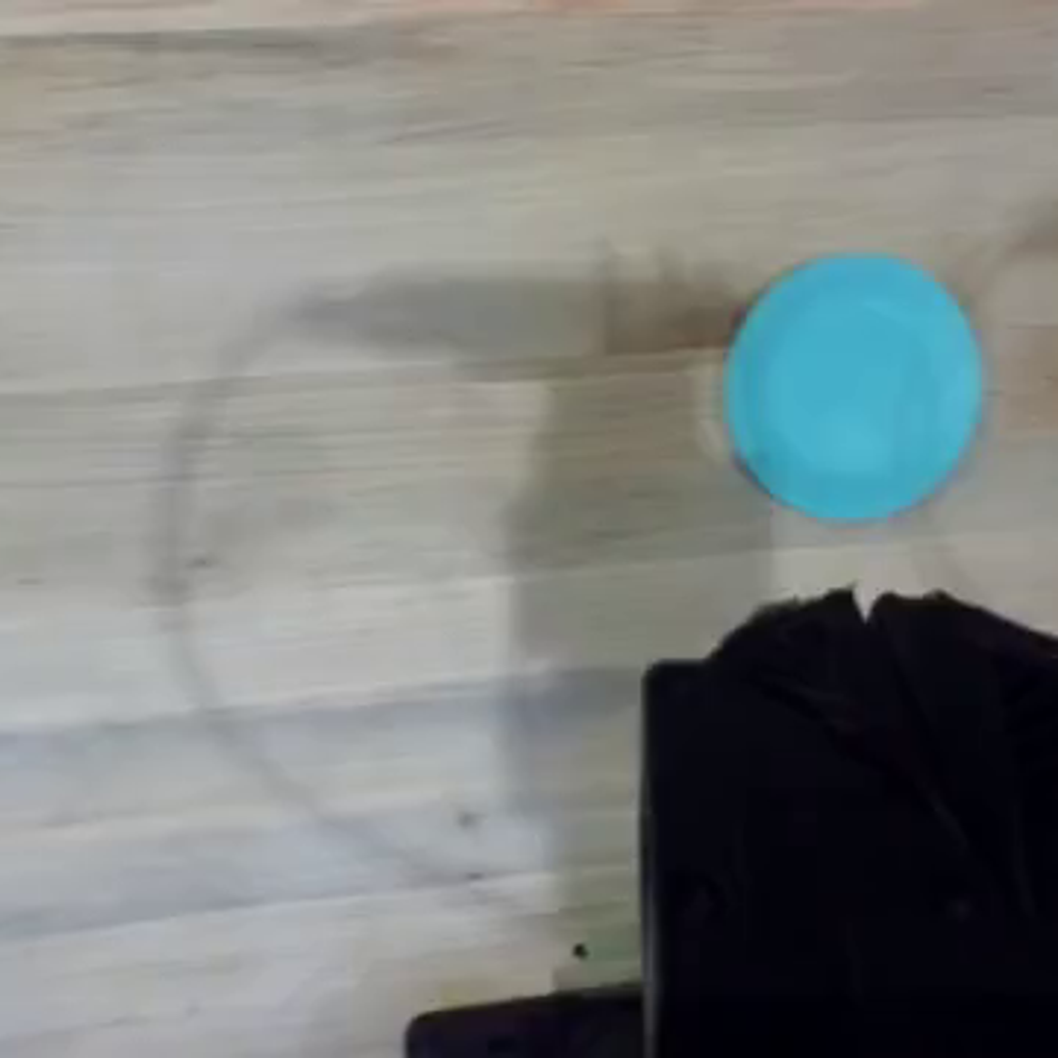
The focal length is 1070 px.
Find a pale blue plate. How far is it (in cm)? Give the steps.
Location: (853, 362)
Edges: (853, 257), (853, 518)
Apparent span = 518 - 257 = 261 px
True span: about 11.4 cm
Depth = focal length * true span / apparent span = 1070 * 11.4 / 261 = 46.7 cm
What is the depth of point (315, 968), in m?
0.481
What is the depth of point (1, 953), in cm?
46.3
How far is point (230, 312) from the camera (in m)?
0.443
